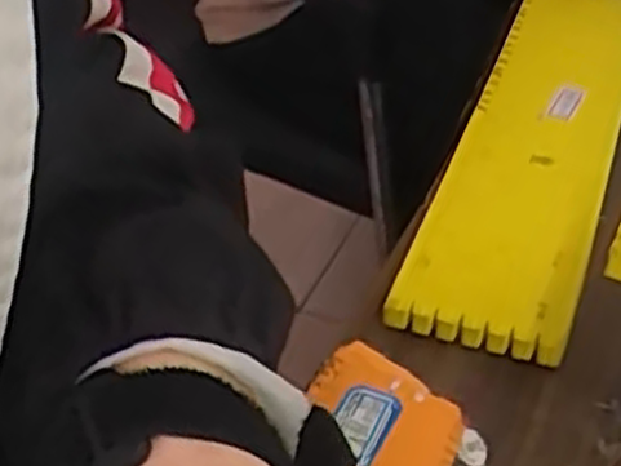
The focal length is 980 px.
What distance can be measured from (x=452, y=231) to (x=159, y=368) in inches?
10.62

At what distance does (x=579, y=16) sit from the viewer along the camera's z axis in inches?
25.59

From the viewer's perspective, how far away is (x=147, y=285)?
25.2 cm

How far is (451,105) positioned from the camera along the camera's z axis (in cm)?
89.9

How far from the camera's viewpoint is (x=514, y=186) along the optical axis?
0.500 m

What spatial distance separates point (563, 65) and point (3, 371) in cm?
43.4

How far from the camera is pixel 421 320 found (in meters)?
0.431

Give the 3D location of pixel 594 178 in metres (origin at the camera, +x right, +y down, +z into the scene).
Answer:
(0.146, -0.028, 0.498)

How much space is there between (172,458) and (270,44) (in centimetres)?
73.0

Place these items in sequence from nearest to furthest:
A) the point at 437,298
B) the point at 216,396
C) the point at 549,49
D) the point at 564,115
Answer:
the point at 216,396 → the point at 437,298 → the point at 564,115 → the point at 549,49

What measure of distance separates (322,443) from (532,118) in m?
0.346

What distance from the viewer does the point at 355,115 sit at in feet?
2.829

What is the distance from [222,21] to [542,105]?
1.546ft

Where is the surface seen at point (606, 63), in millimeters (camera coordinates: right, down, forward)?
(183, -105, 596)

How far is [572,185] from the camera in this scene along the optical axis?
500mm

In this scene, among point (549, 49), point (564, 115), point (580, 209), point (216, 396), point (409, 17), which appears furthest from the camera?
point (409, 17)

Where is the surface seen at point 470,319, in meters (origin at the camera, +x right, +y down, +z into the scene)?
(0.070, 0.038, 0.425)

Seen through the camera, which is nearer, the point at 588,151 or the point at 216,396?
the point at 216,396

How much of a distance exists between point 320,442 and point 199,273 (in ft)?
0.185

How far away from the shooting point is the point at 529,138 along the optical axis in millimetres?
529

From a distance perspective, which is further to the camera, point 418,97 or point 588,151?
point 418,97

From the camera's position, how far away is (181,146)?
12.24 inches

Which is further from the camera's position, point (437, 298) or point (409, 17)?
point (409, 17)
